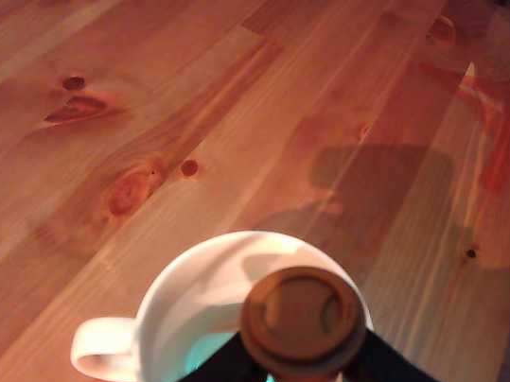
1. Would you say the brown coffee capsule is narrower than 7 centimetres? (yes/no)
Yes
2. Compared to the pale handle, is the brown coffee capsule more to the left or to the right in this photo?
Right
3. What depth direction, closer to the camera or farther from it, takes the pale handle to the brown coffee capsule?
Closer
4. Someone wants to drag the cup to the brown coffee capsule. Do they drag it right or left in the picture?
Right
